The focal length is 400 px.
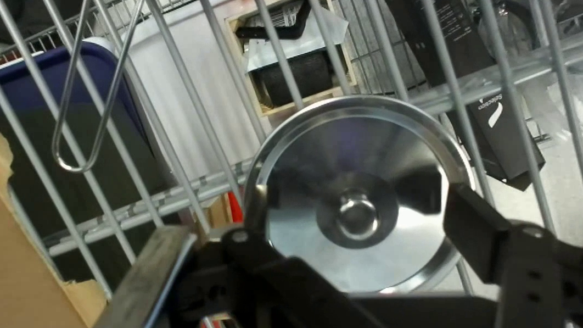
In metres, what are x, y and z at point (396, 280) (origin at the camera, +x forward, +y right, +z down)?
(0.183, 0.047, 0.053)

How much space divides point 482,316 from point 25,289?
0.19 meters

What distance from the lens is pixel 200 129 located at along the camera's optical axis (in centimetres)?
61.7

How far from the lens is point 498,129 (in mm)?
643

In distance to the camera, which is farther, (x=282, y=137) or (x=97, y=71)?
(x=97, y=71)

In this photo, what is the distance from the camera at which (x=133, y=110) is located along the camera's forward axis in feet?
1.90

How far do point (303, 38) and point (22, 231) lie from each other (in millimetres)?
396

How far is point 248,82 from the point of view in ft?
1.77

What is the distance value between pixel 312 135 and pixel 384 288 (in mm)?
77

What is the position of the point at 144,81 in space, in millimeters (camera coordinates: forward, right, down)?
(596, -218, -123)

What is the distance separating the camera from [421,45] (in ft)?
2.26

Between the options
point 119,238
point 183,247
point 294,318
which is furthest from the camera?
point 119,238

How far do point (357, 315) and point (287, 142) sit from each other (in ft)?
0.35

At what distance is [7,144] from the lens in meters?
0.19

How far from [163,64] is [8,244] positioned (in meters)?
0.45

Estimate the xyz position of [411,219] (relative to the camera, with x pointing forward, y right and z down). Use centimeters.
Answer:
(17.8, 5.3, 2.4)

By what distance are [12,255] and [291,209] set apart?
0.13 meters

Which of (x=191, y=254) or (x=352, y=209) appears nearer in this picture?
(x=191, y=254)

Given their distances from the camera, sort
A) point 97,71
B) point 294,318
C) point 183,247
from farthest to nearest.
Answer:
point 97,71 > point 183,247 > point 294,318

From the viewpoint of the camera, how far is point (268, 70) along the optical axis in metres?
0.53

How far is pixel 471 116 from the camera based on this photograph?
65.1 centimetres

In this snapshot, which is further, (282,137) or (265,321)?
(282,137)

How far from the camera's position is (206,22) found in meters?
0.57
